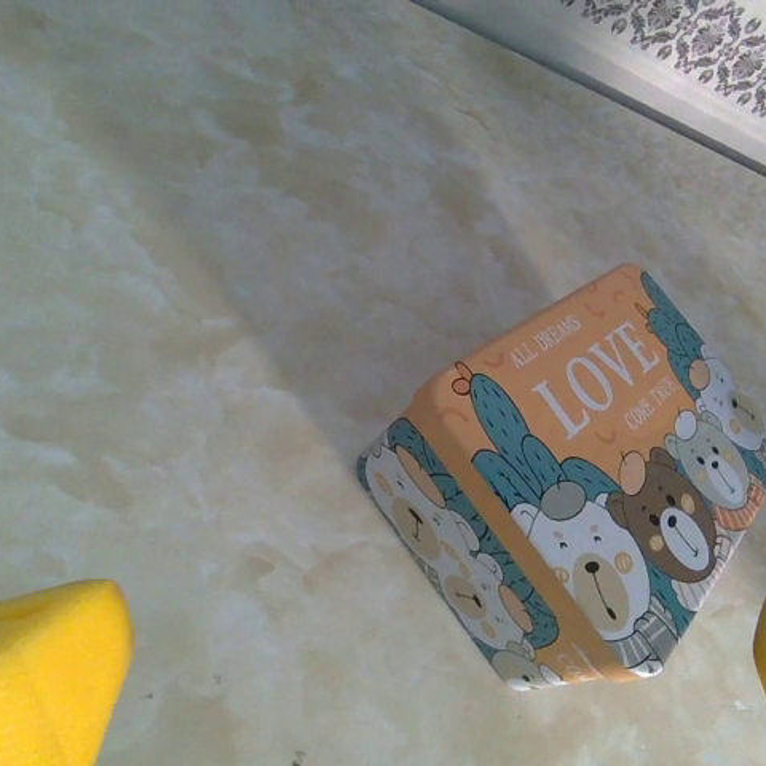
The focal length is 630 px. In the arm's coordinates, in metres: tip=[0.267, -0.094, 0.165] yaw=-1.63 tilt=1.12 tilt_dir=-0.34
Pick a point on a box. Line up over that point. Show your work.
Box: pixel (573, 479)
Going straight down, the gripper lands at: (207, 718)
Offset right in the picture ≈ 0.100 m
Offset up in the picture ≈ 0.079 m
Picture right, in the arm's axes = (cos(yaw), sin(yaw)) = (cos(-1.63), sin(-1.63)) = (-0.059, -0.998)
Picture up, in the arm's axes = (-sin(yaw), cos(yaw)) = (0.998, -0.059)
Move = offset right × picture right + offset up × picture up = 0.100 × (-0.059, -0.998) + 0.079 × (0.998, -0.059) = (0.073, -0.104) m
Goal = tip + move = (0.267, -0.094) + (0.073, -0.104) = (0.340, -0.198) m
Distance to move = √(0.073² + (-0.104)²) = 0.127 m
Lined up already (within 0.02 m)? 0.127 ≥ 0.02, so no
